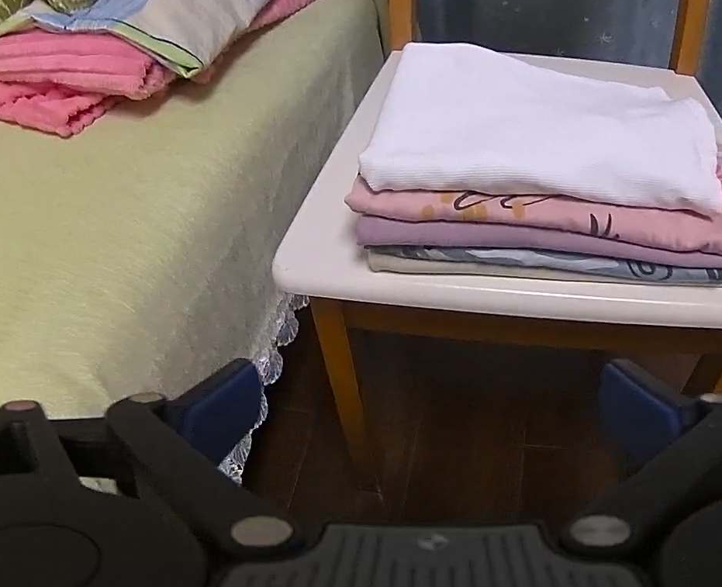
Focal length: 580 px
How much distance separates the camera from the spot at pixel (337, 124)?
75.3 cm
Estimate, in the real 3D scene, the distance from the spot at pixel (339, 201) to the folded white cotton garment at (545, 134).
16.6 cm
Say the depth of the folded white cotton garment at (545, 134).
32.5 cm
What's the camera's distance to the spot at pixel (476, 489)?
68.1 cm
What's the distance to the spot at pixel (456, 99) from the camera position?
36.7 cm
